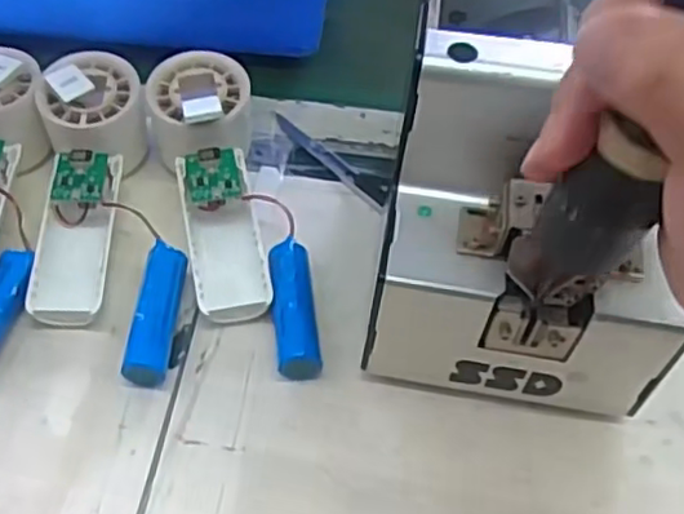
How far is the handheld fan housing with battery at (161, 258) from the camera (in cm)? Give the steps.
Edge pixels: (76, 54), (157, 386)
Real size ≈ 18.6 cm
Apparent size = √((157 − 76)² + (386 − 54)²) = 342 px
Focal length ≈ 780 px
Distance from the camera = focal length × real size / apparent size = 780 × 18.6 / 342 = 42.4 cm
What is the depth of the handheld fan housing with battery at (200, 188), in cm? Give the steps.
Edge pixels: (201, 51), (286, 378)
Real size ≈ 17.8 cm
Apparent size = √((286 − 201)² + (378 − 51)²) = 338 px
Distance from the camera = focal length × real size / apparent size = 780 × 17.8 / 338 = 41.1 cm
